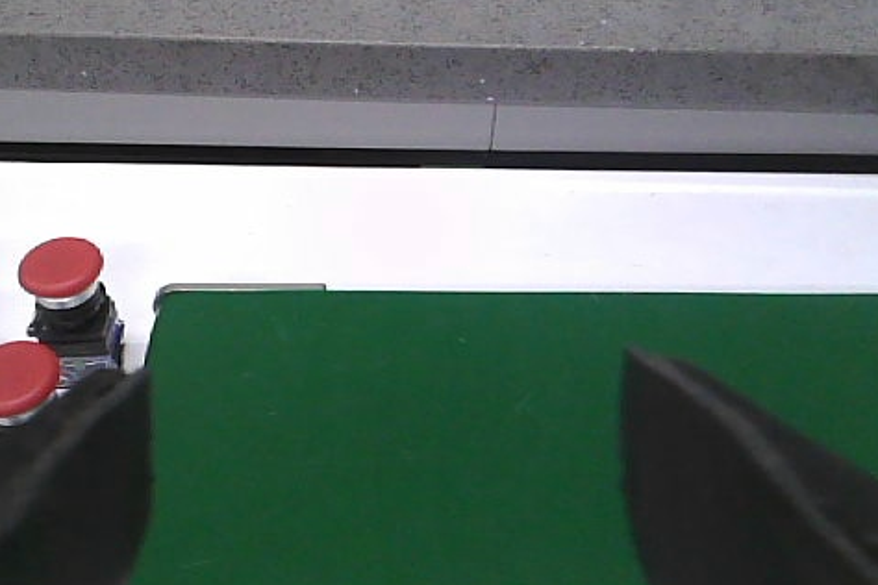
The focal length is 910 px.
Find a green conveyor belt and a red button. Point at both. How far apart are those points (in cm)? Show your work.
Green conveyor belt: at (367, 447), depth ≈ 36.3 cm
Red button: at (58, 269), depth ≈ 42.5 cm
Difference in the image plane ≈ 15.9 cm
Depth difference = 42.5 - 36.3 = 6.2 cm
Distance = √(difference in the image plane² + depth difference²) = √(15.9² + 6.2²) = 17.1 cm
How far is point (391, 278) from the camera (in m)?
0.531
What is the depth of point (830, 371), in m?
0.395
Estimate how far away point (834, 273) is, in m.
0.537
